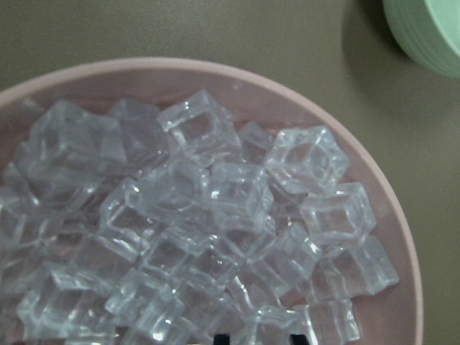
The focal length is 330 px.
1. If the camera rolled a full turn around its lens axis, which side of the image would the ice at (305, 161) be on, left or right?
right
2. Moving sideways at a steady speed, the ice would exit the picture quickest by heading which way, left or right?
right
